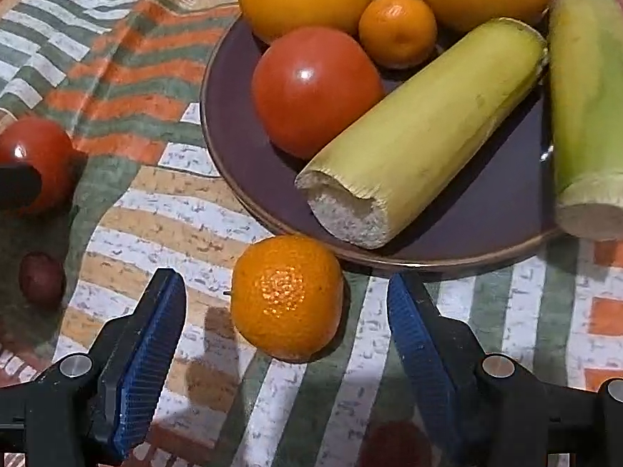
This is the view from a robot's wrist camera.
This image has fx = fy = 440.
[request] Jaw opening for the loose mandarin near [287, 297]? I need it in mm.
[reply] 33 mm
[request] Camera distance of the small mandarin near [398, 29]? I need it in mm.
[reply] 173 mm
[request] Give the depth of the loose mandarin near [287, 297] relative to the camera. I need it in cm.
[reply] 11.7 cm
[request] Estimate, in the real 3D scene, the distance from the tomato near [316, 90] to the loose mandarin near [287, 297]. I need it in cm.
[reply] 7.0 cm
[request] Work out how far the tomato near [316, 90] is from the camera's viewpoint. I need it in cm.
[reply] 14.8 cm
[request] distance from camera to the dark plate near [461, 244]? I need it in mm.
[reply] 132 mm
